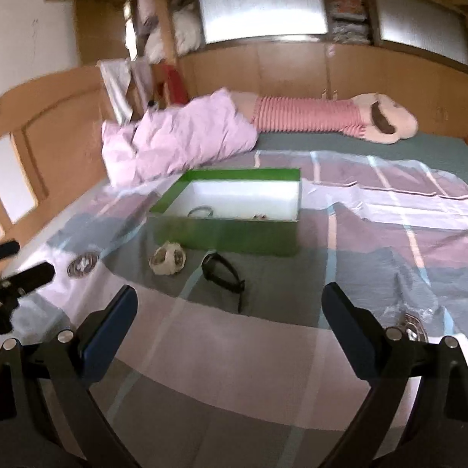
- From the box at (235,195), is the wooden headboard at (51,116) down or up in the frame?
[A] down
[B] up
- B
- Is the box at (235,195) too wide to fit between gripper fingers that open to 0.1 m?
[A] Yes
[B] No
- A
- To place the wooden headboard at (51,116) at the box at (235,195), which direction across the image would it travel, left or right?
[A] left
[B] right
- B
- In terms of the image's left and right, which way does the wooden headboard at (51,116) go to reach the pink cloth at (172,140)?
[A] right
[B] left
- A
